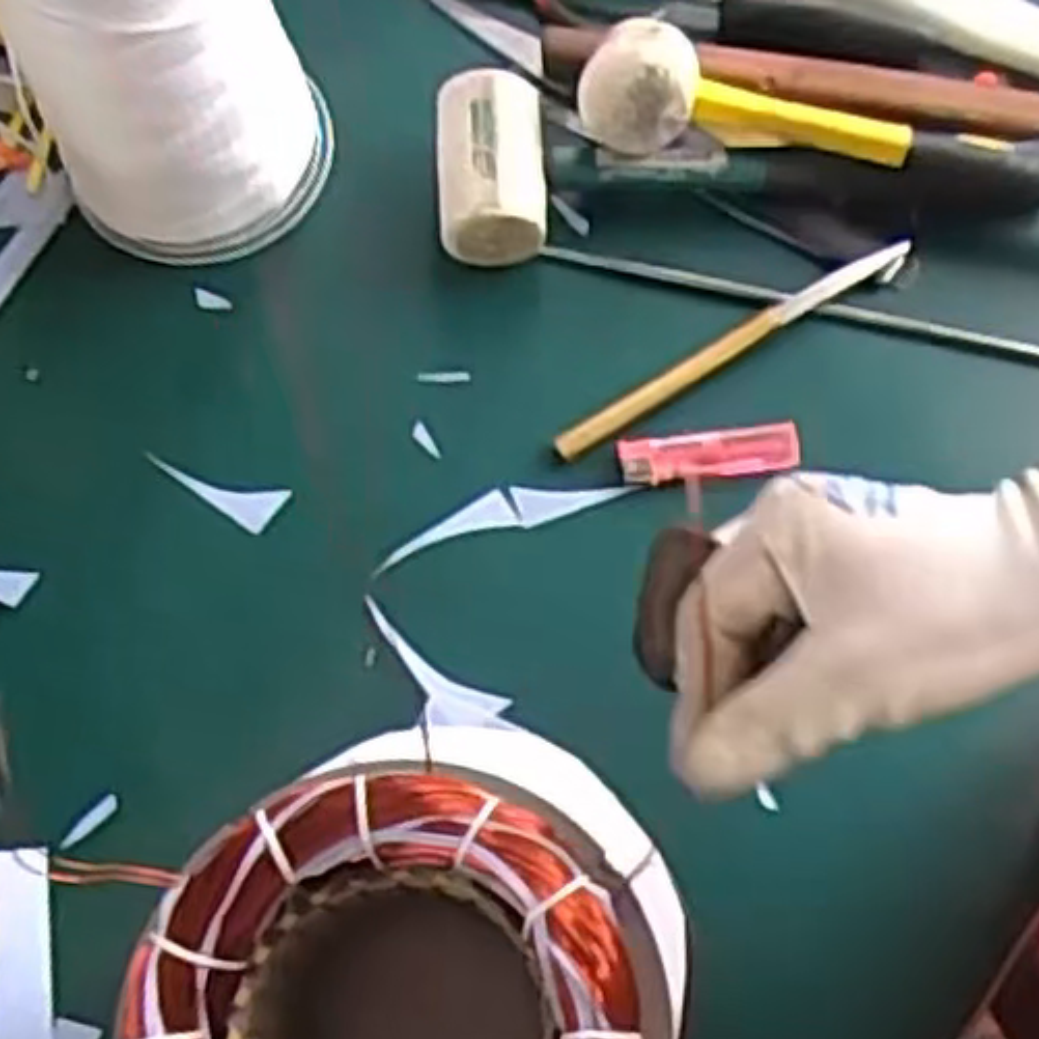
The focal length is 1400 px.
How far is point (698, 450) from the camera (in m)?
0.609
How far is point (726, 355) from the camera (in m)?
0.618
